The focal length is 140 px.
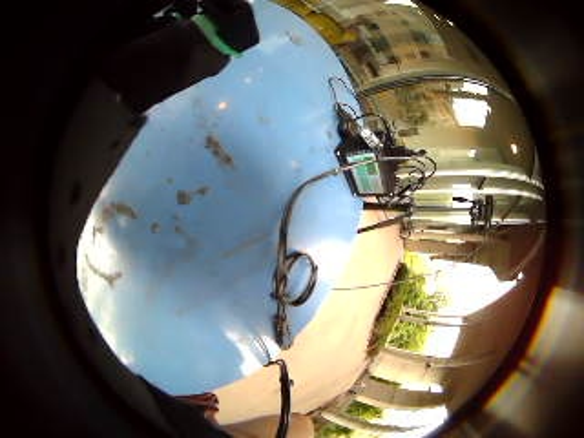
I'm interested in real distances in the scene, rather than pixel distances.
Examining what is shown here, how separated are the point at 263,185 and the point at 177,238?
113 mm

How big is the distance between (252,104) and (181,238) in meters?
0.18

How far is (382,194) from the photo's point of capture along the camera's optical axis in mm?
279

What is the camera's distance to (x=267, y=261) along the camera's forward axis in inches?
6.78

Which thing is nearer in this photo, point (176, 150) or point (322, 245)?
point (176, 150)

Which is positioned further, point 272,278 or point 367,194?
point 367,194

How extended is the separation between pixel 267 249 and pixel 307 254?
0.220ft

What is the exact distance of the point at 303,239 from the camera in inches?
8.57

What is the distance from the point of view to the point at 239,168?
0.15m

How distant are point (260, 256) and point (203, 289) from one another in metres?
0.08

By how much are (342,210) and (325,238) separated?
80 mm

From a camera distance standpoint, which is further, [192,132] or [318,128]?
[318,128]

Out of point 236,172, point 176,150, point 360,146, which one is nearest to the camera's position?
point 176,150

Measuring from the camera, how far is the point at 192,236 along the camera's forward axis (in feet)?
0.37

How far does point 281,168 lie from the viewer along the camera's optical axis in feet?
0.61

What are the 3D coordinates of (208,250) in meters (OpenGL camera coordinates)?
(-0.091, -0.042, -0.125)

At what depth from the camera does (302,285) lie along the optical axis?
216 mm

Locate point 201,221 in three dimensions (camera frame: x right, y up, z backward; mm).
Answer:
(-95, -11, -121)

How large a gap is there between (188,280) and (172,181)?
99 millimetres

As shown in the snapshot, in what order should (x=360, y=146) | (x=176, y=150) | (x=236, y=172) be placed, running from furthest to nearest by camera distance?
(x=360, y=146), (x=236, y=172), (x=176, y=150)

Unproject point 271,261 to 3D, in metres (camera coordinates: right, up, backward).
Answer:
(-0.034, -0.068, -0.175)

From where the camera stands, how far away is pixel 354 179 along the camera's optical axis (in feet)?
0.97

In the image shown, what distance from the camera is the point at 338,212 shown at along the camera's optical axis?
286 millimetres
